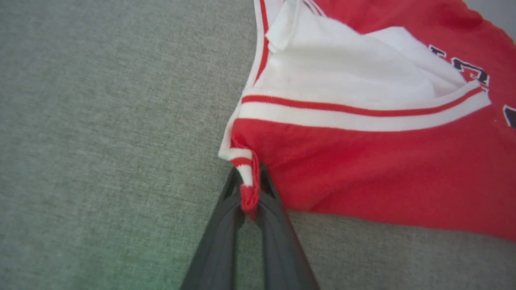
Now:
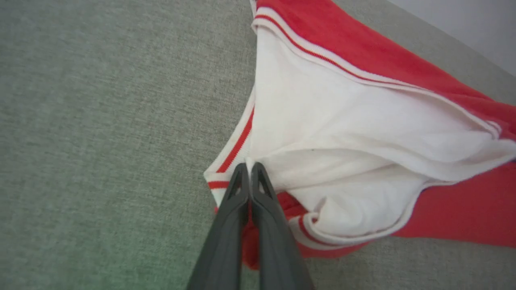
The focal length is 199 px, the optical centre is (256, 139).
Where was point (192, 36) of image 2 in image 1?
[142, 179]
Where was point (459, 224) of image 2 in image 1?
out of view
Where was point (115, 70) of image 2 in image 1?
[39, 253]
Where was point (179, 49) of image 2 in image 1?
[121, 209]
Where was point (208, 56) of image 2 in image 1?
[161, 217]
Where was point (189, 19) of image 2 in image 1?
[141, 146]
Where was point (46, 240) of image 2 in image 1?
out of view
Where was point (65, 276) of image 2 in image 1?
out of view
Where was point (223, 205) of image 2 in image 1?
on the gripper
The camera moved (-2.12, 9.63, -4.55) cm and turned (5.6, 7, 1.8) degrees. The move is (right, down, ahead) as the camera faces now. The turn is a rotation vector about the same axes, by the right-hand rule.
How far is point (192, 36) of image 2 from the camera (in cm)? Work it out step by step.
In image 1: (142, 179)
Lens distortion: small
With the camera's turn undone = (142, 179) rotated by (-5.6, -7, -1.8) degrees = (105, 209)
Disparity in y = 209 - 36 = 173 px
Pixels from centre = 209 - 139 = 70 px
Depth = (focal length · move down - pixels from centre · move ahead) / disparity = (199 · 9.63 - 70 · (-4.55)) / 173 = (1916.37 - (-318.5)) / 173 = 2234.87 / 173 = 12.9 cm
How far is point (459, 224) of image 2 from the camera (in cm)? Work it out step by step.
In image 1: out of view, so can't triangulate
Estimated depth ≈ 12.9 cm
